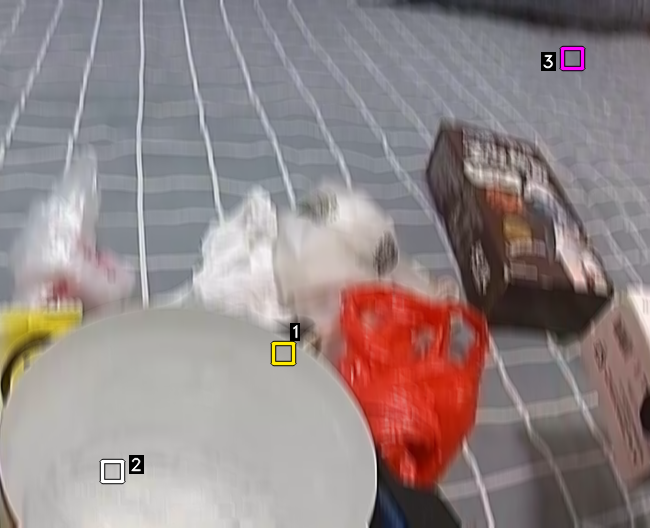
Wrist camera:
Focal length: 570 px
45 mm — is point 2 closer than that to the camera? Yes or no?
no
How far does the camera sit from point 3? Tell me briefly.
Around 867 mm.
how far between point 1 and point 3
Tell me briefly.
My estimate is 962 mm.
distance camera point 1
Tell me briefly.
About 102 mm from the camera.
